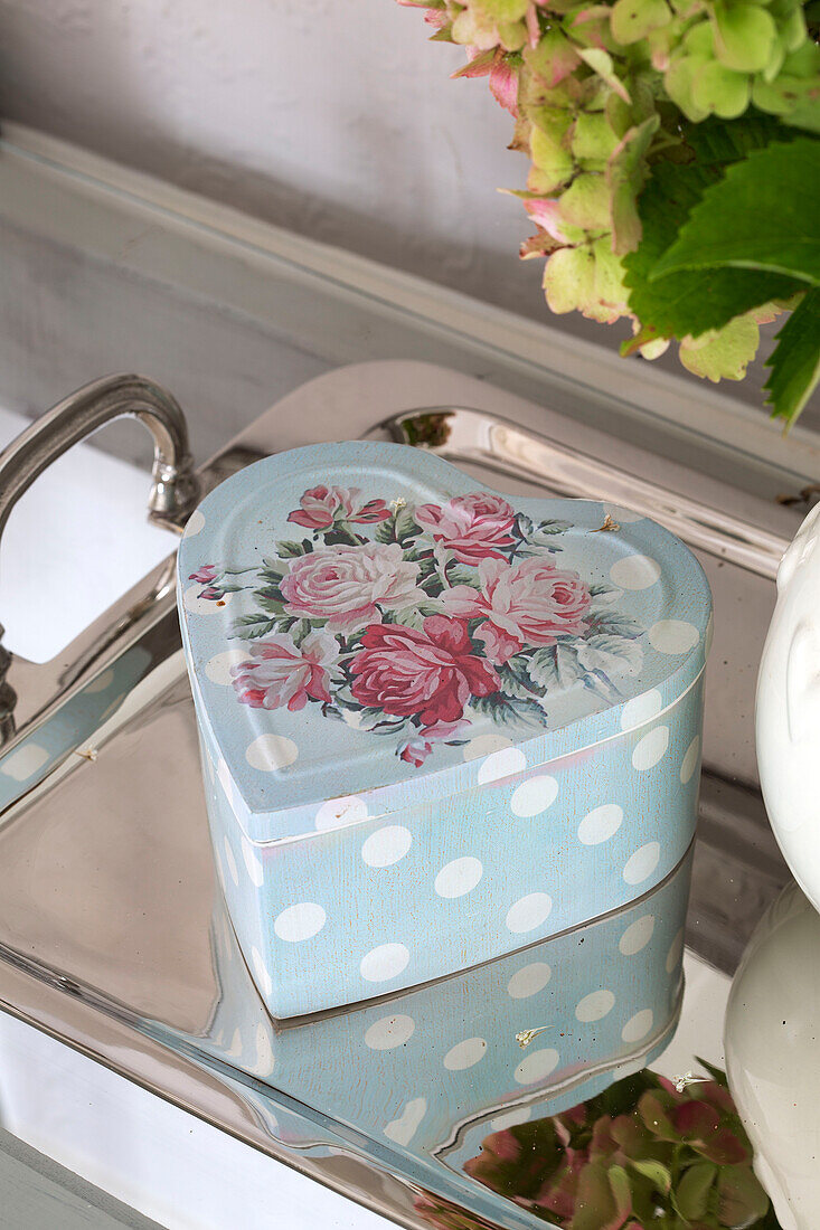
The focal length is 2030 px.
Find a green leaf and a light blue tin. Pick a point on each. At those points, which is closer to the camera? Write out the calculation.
Green leaf: at (670, 218), depth ≈ 54.7 cm
Light blue tin: at (430, 713), depth ≈ 64.4 cm
Depths: 54.7 < 64.4
Closer to the camera: green leaf
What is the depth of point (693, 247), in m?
0.52
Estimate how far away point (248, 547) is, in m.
0.70
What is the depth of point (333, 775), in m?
0.62
